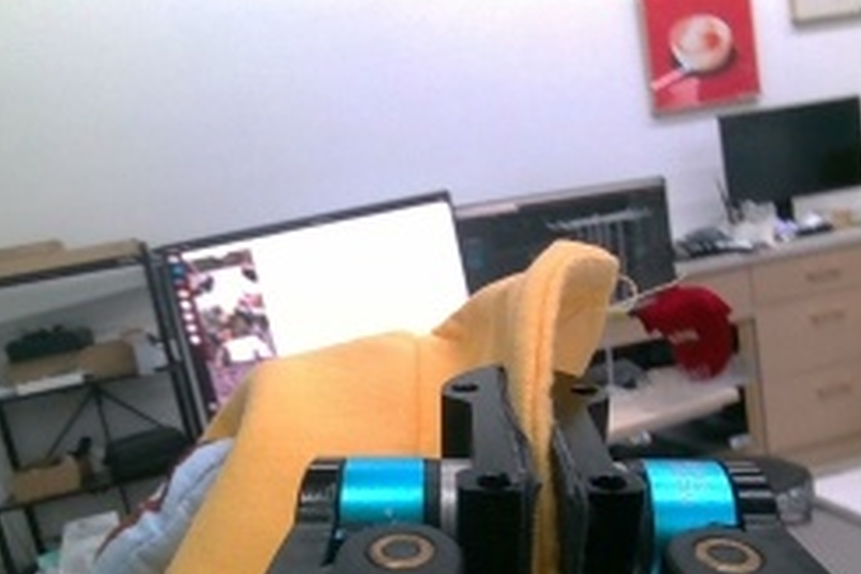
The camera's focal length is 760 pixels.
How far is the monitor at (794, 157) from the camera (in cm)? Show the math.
True size ≈ 34.0 cm
Edge pixels: (787, 106), (799, 192)
Apparent size = sqrt((799 - 787)^2 + (192 - 106)^2) = 87 px
Depth = focal length * true size / apparent size = 760 * 34.0 / 87 = 297.0 cm
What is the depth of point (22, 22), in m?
2.595
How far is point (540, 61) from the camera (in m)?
2.927
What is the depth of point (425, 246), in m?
1.642
